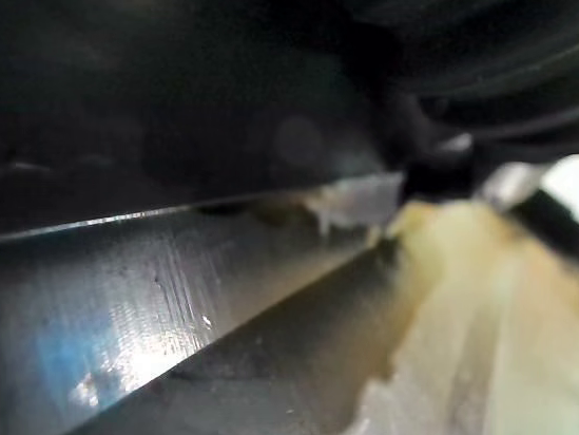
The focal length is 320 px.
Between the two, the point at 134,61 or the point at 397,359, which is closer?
the point at 134,61

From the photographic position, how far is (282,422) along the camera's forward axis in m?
0.068

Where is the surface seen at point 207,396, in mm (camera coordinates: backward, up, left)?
(-62, -35, 16)

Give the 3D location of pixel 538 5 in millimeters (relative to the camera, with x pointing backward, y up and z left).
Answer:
(-46, 31, -36)

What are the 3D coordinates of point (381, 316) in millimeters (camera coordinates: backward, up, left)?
(-103, -32, -30)

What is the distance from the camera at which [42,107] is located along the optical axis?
5.4cm

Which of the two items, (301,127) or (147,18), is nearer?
(147,18)

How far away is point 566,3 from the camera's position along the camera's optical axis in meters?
0.045

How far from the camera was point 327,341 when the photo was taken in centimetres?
8.6

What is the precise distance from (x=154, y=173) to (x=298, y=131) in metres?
0.035

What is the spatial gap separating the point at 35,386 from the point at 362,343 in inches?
2.99

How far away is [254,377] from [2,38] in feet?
0.239

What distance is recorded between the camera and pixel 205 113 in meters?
0.066

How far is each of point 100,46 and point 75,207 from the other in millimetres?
30

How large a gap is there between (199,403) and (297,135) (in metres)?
0.062

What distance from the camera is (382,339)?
0.098 m

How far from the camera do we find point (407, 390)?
0.094 metres

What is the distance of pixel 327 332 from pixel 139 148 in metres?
0.065

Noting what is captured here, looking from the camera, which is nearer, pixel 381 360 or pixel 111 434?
pixel 111 434

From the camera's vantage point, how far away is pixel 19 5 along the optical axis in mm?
45

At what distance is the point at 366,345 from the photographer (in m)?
0.093
